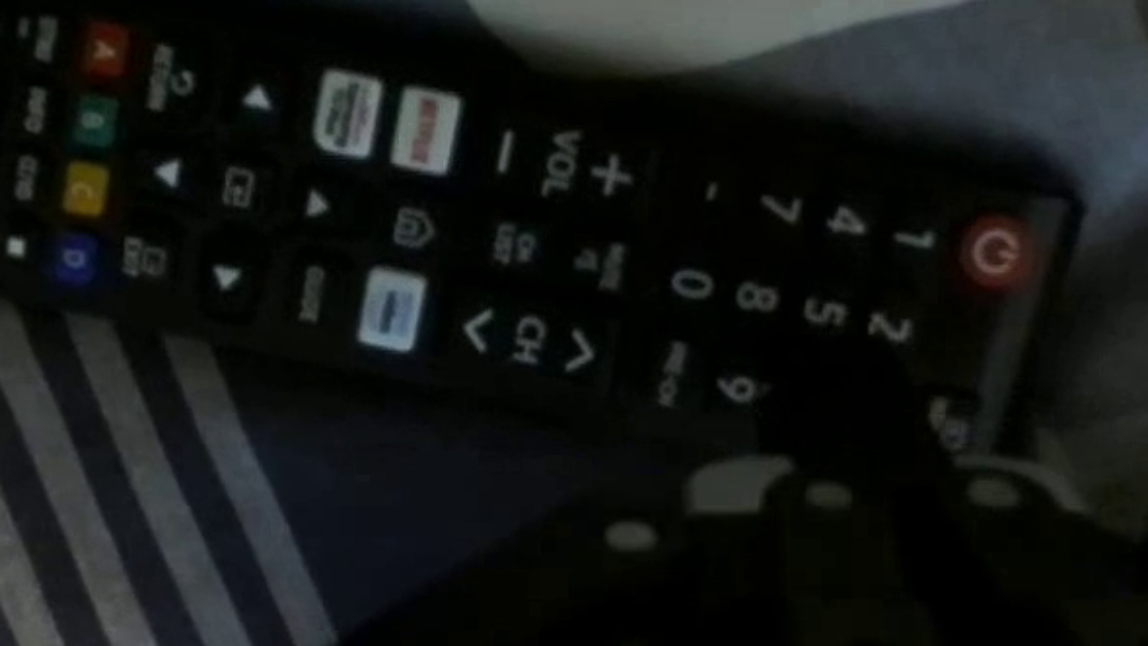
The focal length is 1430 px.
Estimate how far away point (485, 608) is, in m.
0.109
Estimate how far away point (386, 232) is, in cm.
18.1
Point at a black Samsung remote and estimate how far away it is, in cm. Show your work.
Pixel: (170, 156)
Opposite edges: (384, 373), (454, 44)
Size in pixels = √((454 − 384)² + (373 − 44)²) = 336 px
True size ≈ 4.3 cm
Depth = focal length × true size / size in pixels = 1430 × 4.3 / 336 = 18.3 cm
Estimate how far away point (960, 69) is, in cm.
17.5
